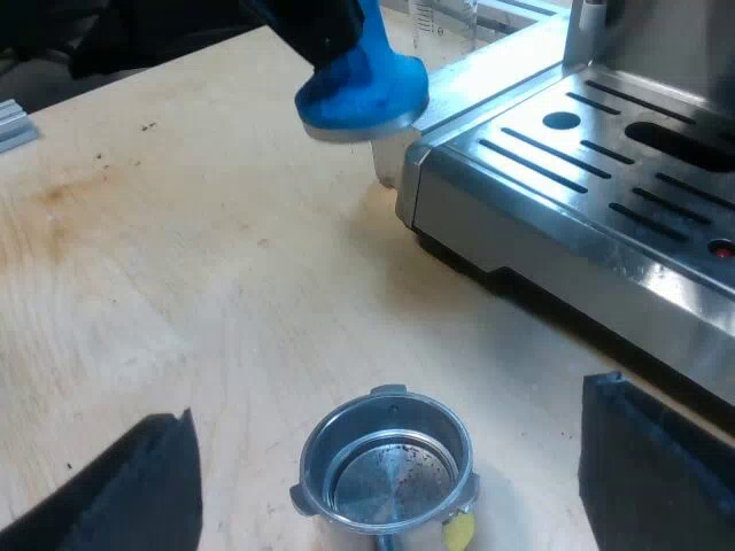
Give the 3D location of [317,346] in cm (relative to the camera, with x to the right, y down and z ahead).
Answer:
(-2.9, 2.8, 33.7)

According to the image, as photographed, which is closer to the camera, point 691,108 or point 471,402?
point 471,402

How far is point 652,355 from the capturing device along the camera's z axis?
0.909ft

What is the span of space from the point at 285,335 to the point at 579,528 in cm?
16.2

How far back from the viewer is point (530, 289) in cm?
34.8

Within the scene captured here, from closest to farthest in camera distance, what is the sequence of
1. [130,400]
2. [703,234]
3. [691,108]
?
[703,234], [130,400], [691,108]

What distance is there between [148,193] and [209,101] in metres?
0.126

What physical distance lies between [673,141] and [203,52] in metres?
0.439

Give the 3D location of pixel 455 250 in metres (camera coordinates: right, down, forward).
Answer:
(0.039, -0.018, 0.349)

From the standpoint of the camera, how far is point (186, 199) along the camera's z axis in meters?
0.450

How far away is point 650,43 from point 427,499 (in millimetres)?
262

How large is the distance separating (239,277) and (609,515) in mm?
303

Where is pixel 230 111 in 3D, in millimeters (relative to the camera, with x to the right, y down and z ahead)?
(-112, -134, 535)

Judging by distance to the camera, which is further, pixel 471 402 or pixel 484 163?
pixel 484 163

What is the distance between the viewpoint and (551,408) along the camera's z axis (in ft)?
0.962

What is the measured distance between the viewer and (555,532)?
25.3 centimetres

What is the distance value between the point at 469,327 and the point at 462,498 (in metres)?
0.114

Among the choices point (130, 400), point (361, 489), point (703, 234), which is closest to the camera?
point (361, 489)

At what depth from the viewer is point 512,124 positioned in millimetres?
358

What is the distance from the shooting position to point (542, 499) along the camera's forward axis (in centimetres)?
26.3

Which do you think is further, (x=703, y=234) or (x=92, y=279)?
(x=92, y=279)

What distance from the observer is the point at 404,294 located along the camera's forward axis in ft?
1.171

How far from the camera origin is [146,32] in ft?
3.956
